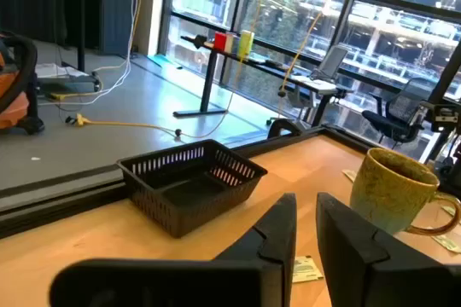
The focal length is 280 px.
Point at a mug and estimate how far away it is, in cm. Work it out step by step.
Position in the image: (395, 184)
Endpoints: (358, 174), (456, 224)
Size in pixels = sqrt((456 - 358)**2 + (224 - 174)**2) = 110 px
Real size ~ 14.4 cm
Distance = focal length * real size / size in pixels = 280 * 14.4 / 110 = 36.7 cm
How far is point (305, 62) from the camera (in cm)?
368.2
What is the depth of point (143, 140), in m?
2.294
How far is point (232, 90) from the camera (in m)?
4.014
